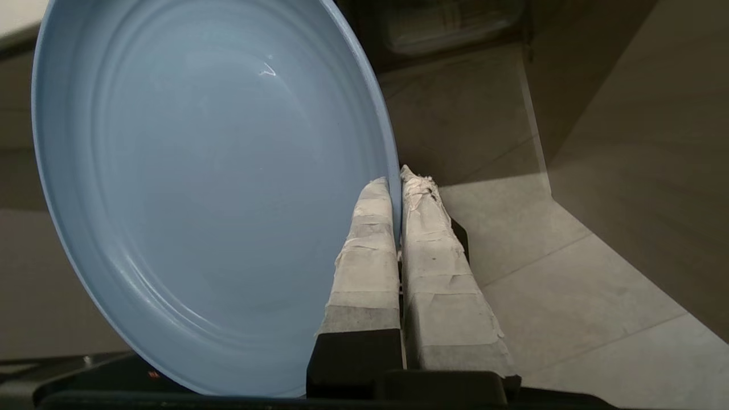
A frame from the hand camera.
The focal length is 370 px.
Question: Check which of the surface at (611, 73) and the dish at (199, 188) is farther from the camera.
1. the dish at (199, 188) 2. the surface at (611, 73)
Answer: 2. the surface at (611, 73)

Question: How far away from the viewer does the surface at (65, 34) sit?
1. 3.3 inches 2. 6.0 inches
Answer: 2. 6.0 inches

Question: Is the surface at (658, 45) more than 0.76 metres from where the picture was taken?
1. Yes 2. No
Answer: 2. No

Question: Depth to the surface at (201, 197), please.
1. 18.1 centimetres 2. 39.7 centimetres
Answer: 1. 18.1 centimetres

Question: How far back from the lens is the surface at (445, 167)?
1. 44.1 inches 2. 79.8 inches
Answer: 1. 44.1 inches

